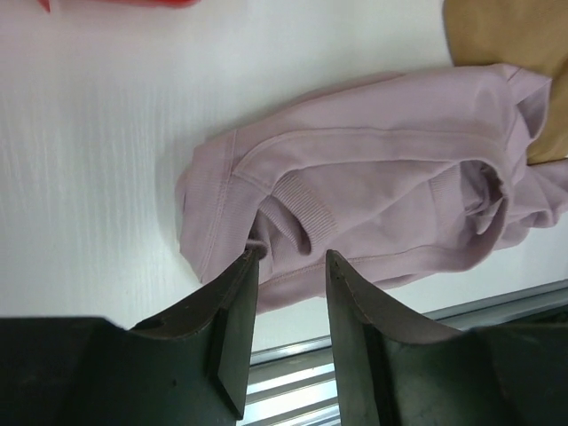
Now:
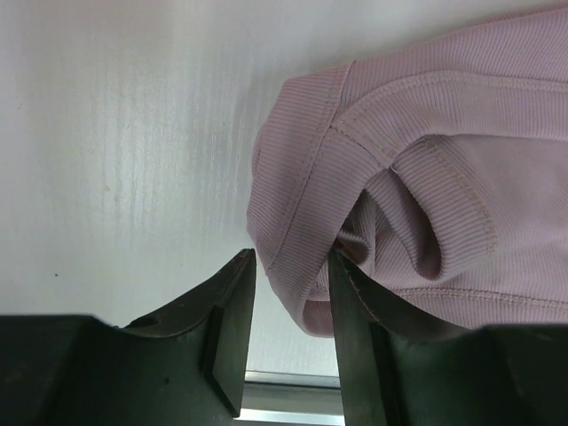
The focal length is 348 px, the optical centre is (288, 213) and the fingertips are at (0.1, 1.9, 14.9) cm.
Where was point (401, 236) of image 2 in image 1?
[285, 234]
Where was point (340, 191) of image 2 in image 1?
[244, 213]
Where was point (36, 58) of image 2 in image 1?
out of view
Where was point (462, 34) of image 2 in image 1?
[297, 107]
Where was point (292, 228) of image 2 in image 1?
[216, 245]
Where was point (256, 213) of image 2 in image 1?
[189, 238]
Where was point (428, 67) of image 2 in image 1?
[282, 130]
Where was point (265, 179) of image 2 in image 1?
[193, 215]
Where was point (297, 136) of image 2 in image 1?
[211, 183]
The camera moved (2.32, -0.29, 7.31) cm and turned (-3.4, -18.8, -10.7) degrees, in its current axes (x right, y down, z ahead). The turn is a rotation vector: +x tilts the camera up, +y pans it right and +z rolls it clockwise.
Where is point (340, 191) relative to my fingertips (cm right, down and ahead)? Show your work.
In image 1: (244, 213)
Lens distortion: small
Without the rotation = (244, 213) rotated by (3.4, 18.8, 10.7) degrees = (362, 195)
Disparity in x = 362 - 340 = 22 px
Pixels from centre = 362 - 288 = 74 px
Depth = (focal length * move right - pixels from centre * move ahead) / disparity = (348 * 2.32 - 74 * 7.31) / 22 = (807.36 - 540.94) / 22 = 266.42 / 22 = 12.1 cm
Right of the camera = (x - centre x) * depth / focal length = (340 - 288) * 12.1 / 348 = 1.8 cm
Down from the camera = (y - centre y) * depth / focal length = (191 - 213) * 12.1 / 348 = -0.8 cm
Offset = (right, down, depth) - fingertips = (1.8, -0.8, 12.1) - (0.1, 1.9, 14.9) = (1.7, -2.7, -2.8) cm
If I closed now, would that point be between the fingertips? no
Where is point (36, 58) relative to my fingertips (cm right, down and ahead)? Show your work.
In image 1: out of view, so can't triangulate
Depth by eye ≈ 15.3 cm
Right of the camera = (x - centre x) * depth / focal length = (36 - 288) * 15.3 / 348 = -11.1 cm
Down from the camera = (y - centre y) * depth / focal length = (58 - 213) * 15.3 / 348 = -6.8 cm
Offset = (right, down, depth) - fingertips = (-11.1, -6.8, 15.3) - (0.1, 1.9, 14.9) = (-11.2, -8.7, 0.4) cm
If I closed now, would that point be between the fingertips? no
